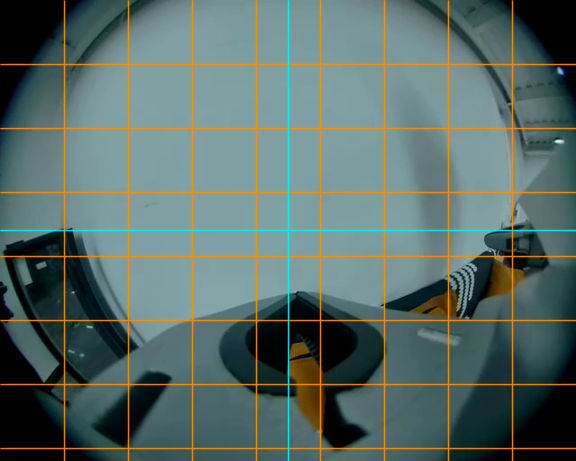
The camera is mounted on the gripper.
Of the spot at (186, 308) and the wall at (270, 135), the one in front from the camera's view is the wall at (270, 135).
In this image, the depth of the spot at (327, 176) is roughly 27 cm.
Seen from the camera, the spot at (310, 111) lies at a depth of 23 cm.
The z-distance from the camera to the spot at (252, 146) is 25 cm.
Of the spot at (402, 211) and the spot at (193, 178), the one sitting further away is the spot at (402, 211).
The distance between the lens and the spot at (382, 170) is 27 cm.
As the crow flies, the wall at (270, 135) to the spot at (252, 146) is 4 cm.
